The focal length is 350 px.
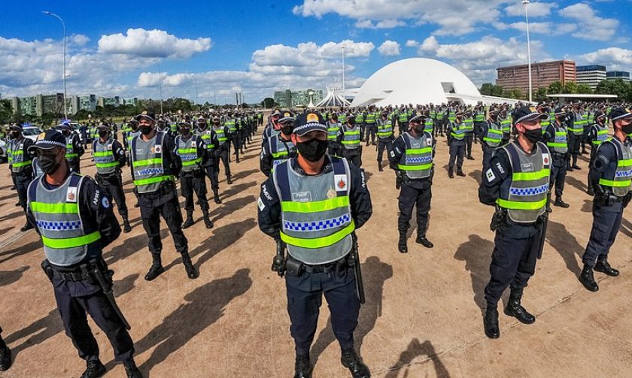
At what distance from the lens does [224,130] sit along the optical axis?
12797 mm

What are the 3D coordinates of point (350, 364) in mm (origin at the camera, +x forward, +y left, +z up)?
(3262, -323, -1627)

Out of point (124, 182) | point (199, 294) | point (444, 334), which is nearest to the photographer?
point (444, 334)

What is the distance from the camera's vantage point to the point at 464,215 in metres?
7.73

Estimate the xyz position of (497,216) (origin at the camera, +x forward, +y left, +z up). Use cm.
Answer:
(387, -199, -31)

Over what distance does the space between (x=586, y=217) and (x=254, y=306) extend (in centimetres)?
711

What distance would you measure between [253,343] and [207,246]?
3.11 metres

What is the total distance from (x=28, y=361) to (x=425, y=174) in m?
5.76

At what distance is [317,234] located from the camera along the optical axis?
2.84 m

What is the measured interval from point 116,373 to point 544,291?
5.10 meters

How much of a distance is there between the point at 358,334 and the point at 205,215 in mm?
4751

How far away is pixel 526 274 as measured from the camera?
3980mm

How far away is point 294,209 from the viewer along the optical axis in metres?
2.82

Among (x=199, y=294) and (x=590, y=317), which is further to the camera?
(x=199, y=294)

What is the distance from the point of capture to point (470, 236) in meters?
6.55

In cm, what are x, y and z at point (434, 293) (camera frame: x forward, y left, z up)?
(467, -157, -138)

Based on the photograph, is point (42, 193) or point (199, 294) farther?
point (199, 294)

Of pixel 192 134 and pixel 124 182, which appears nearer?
pixel 192 134

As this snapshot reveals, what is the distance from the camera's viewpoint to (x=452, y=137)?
11773 millimetres

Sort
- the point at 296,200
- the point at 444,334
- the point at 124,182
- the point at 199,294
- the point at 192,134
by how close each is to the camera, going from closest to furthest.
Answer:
the point at 296,200, the point at 444,334, the point at 199,294, the point at 192,134, the point at 124,182

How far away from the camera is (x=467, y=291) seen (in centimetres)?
468

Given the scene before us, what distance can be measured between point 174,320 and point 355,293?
2472 millimetres

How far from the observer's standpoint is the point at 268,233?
3.03m
